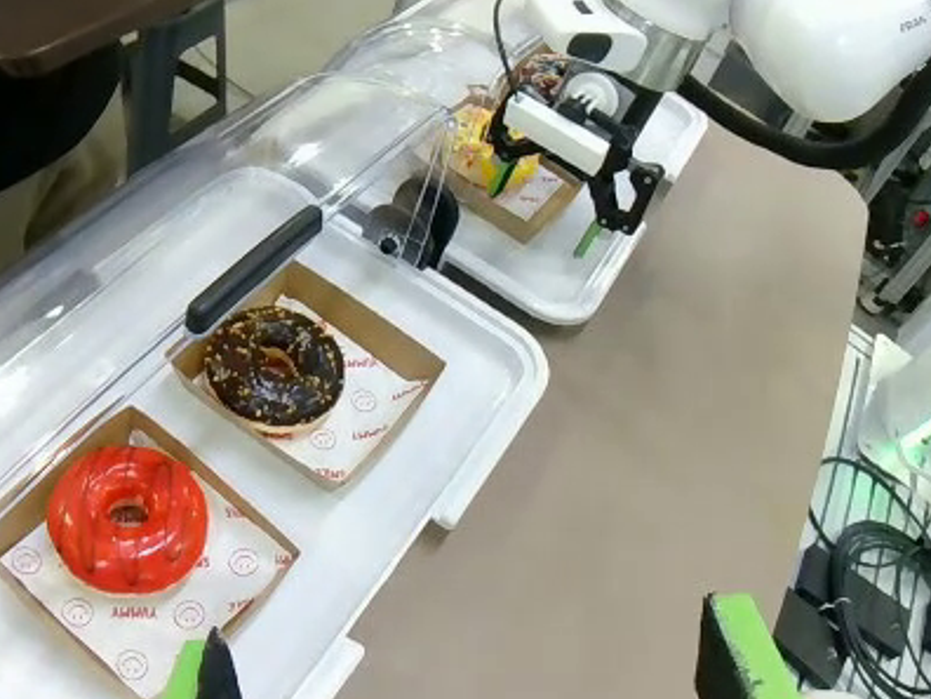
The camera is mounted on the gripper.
In the wrist camera's frame, what's the left/right, up/down and forward/back translation from the red-glazed donut at (x=128, y=514) to the chocolate donut at (x=276, y=370)? I need it in m.

0.081 m to the right, 0.089 m up, 0.090 m forward.

Does the red-glazed donut at (x=128, y=514) have a width larger than 0.07 m? Reply YES or NO.

YES.

